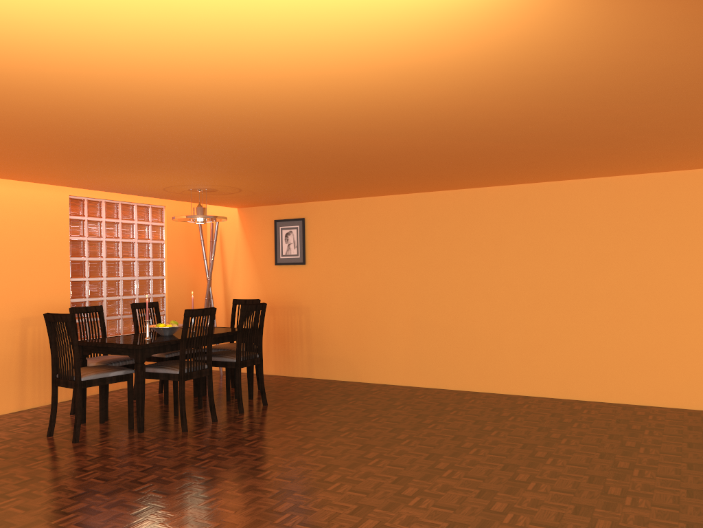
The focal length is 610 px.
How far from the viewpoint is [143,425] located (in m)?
4.00

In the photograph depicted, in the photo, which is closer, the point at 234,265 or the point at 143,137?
the point at 143,137

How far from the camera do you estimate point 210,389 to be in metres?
4.25

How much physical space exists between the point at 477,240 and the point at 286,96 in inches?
122

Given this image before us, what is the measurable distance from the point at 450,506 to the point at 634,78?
1884mm

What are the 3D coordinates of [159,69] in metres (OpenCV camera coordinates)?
(-0.64, -0.65, 2.03)

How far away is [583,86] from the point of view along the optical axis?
2302 millimetres

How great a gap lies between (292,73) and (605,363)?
361cm

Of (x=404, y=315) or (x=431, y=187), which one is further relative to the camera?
(x=404, y=315)

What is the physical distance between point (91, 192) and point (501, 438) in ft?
12.9

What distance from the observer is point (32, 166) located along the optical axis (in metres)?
3.77

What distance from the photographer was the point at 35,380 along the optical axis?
4830mm

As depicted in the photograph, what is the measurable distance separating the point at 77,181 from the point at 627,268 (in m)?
4.08

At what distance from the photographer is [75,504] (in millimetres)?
2751

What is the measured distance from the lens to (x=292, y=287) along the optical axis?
19.8ft

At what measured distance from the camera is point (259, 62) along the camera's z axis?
198 centimetres

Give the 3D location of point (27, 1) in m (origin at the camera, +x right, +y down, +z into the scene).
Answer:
(-0.80, -0.65, 1.51)

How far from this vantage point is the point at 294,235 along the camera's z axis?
6010mm

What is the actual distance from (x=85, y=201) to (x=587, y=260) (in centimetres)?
420

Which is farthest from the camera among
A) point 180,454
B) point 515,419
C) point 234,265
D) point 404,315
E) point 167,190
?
point 234,265

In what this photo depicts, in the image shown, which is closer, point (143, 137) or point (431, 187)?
point (143, 137)

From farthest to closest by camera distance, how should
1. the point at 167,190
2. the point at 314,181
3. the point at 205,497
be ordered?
the point at 167,190 → the point at 314,181 → the point at 205,497

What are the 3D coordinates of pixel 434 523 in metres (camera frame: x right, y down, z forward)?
(0.34, 1.06, 2.48)
